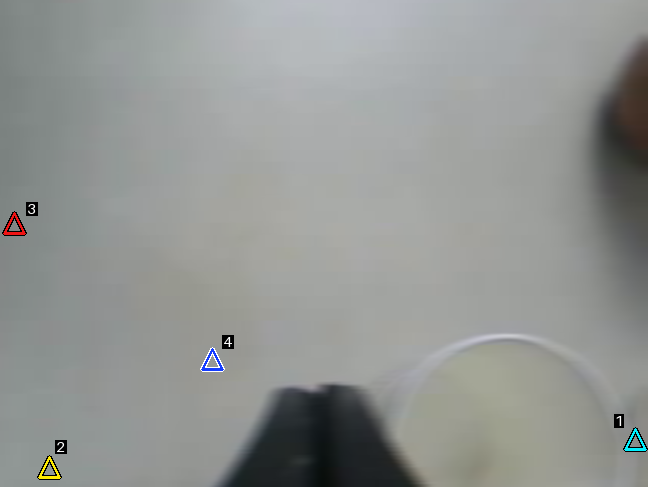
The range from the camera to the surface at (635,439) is 12.6 inches.
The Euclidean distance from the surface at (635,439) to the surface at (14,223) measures 10.6 inches.
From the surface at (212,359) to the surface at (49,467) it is 2.7 inches.
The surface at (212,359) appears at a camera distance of 11.6 inches.
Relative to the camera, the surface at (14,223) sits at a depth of 11.5 inches.
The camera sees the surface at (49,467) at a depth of 10.9 inches.
